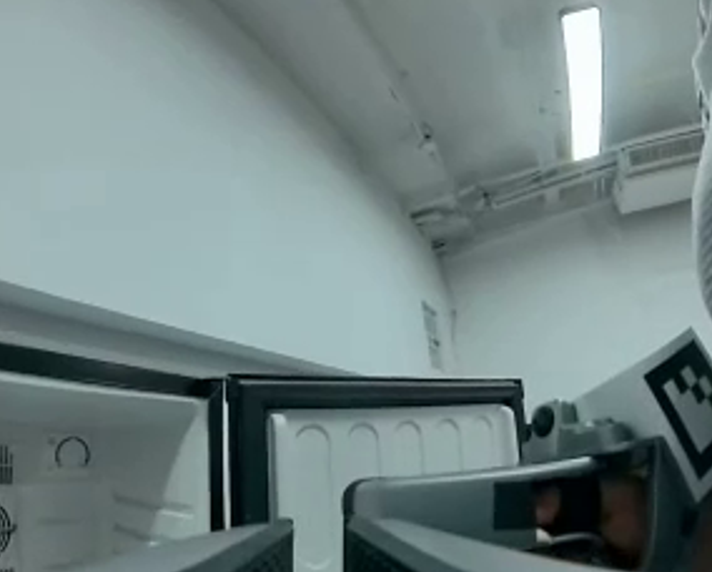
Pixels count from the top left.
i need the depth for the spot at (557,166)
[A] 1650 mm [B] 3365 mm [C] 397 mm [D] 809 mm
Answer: [B]
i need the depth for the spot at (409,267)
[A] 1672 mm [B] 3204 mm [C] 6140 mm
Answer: [B]
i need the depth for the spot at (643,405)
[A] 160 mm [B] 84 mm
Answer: [A]
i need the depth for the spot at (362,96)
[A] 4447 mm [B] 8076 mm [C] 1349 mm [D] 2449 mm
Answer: [D]
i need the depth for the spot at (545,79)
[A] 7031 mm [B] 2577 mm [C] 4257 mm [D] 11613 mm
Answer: [B]
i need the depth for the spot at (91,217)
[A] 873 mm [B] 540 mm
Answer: [A]
